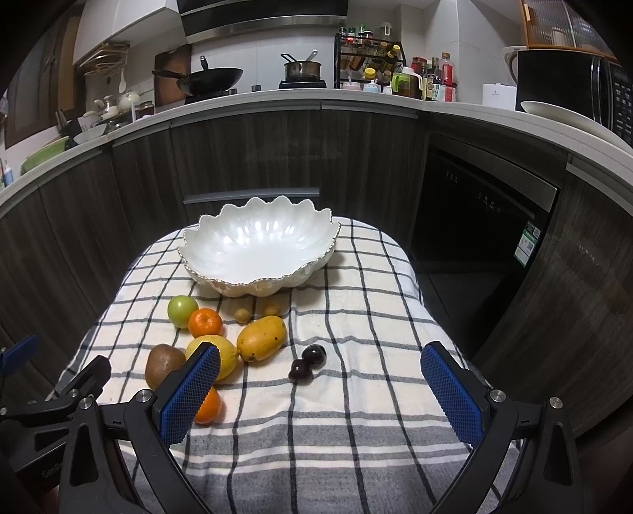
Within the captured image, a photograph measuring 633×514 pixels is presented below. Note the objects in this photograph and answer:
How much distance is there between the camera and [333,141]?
0.793 meters

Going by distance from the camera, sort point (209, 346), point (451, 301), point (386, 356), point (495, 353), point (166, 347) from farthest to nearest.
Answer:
point (451, 301) > point (495, 353) > point (386, 356) > point (166, 347) > point (209, 346)

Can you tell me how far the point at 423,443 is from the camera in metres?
0.193

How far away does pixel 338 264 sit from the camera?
1.465 ft

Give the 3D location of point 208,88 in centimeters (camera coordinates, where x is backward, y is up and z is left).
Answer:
(-78.1, 82.9, 50.6)

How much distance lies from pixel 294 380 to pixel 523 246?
48.5 centimetres

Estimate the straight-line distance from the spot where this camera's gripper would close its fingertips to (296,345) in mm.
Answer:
187

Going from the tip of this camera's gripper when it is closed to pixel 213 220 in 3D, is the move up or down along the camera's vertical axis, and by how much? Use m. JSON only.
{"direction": "up", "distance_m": 0.146}

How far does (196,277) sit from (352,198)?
746mm

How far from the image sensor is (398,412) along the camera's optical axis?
23.0cm

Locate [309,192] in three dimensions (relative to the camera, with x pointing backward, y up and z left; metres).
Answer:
(-0.914, 0.310, 0.042)

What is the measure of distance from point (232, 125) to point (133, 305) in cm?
71.5

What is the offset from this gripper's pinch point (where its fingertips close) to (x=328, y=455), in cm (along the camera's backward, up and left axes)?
(-6.4, -14.6, -0.7)

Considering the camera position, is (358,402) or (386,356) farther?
(386,356)

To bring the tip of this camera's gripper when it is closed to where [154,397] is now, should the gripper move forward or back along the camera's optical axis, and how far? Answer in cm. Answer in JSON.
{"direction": "back", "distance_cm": 6.8}

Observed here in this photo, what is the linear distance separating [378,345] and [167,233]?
1.105 meters

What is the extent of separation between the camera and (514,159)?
35.4 centimetres

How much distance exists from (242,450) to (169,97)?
1697 mm

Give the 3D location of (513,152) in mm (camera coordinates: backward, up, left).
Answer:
(-348, 253, -409)

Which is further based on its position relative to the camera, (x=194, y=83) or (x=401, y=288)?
(x=194, y=83)

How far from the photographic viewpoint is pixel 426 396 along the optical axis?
0.794 feet

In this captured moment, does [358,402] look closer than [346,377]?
Yes

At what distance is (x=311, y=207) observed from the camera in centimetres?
49.3

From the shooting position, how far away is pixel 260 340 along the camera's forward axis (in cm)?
27.4

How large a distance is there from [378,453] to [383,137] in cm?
91.4

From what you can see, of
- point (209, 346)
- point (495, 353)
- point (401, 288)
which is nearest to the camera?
point (209, 346)

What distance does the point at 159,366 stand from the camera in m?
0.213
